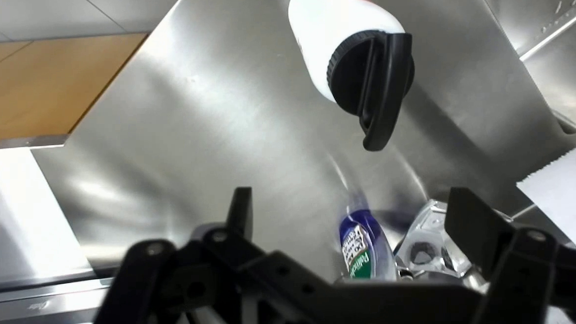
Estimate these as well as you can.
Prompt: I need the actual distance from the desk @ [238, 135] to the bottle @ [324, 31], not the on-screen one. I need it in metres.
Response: The 3D distance between the desk @ [238, 135] and the bottle @ [324, 31] comes to 0.307 m.

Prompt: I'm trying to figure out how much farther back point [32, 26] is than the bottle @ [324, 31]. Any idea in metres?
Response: The difference in camera distance, point [32, 26] minus the bottle @ [324, 31], is 0.980 m.

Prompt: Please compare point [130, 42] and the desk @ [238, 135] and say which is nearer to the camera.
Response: Of the two, point [130, 42] and the desk @ [238, 135], the one nearest the camera is the desk @ [238, 135].

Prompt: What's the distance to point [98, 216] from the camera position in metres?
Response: Along the camera's viewing axis, point [98, 216] is 0.672 m out.

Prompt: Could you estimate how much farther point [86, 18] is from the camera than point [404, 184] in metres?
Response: The depth offset of point [86, 18] relative to point [404, 184] is 0.607 m.

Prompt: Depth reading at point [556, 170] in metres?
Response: The camera sees point [556, 170] at a depth of 0.630 m.

